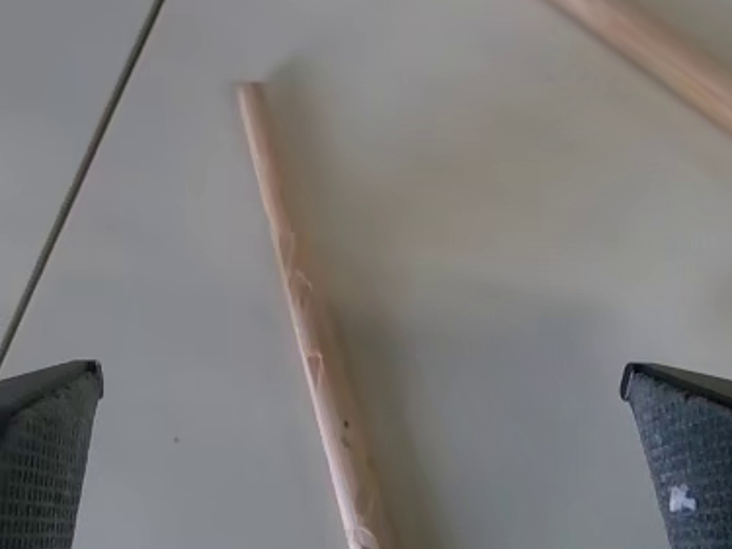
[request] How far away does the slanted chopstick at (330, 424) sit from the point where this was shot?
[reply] Approximately 11.4 cm.
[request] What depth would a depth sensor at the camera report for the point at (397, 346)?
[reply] Roughly 11.6 cm.
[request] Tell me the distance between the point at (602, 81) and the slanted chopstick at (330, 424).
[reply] That's roughly 6.6 cm.
